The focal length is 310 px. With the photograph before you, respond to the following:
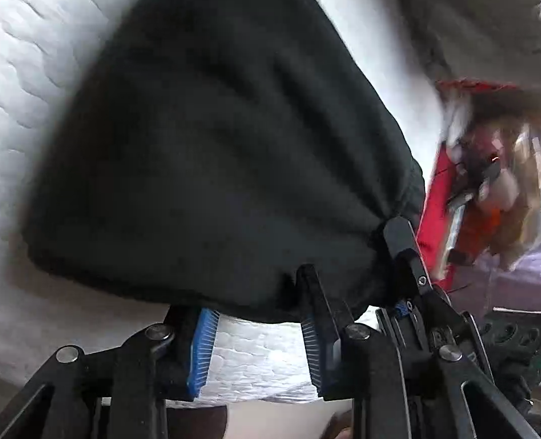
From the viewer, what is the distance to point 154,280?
0.10 metres

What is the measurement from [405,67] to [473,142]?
20.51 inches

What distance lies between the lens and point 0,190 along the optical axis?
0.10 meters

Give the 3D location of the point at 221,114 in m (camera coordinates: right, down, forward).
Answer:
(-0.018, -0.039, 0.109)

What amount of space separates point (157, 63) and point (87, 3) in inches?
2.33

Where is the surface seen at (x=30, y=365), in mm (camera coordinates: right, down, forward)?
(-135, 89, 123)

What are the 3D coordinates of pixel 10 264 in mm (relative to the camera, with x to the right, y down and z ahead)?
(-124, 25, 109)

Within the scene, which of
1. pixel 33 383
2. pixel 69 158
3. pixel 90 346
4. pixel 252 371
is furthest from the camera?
pixel 252 371

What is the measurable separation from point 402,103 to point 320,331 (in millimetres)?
393

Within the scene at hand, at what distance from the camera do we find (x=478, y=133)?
0.74 metres

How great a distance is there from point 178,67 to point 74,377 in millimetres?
109

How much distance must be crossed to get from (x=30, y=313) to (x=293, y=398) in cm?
37.2

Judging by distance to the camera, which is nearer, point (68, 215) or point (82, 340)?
point (68, 215)

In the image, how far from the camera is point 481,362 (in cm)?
11.6

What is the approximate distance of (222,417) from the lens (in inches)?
12.62

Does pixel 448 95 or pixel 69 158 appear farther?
pixel 448 95

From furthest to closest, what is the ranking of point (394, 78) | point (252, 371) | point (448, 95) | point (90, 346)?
point (448, 95)
point (394, 78)
point (252, 371)
point (90, 346)

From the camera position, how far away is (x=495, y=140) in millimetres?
699

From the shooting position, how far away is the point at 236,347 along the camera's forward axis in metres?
0.25

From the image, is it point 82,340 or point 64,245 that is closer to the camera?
point 64,245

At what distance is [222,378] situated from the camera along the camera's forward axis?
257mm

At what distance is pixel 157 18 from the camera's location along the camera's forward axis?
10.1 cm

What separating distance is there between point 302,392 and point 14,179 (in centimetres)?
41.6
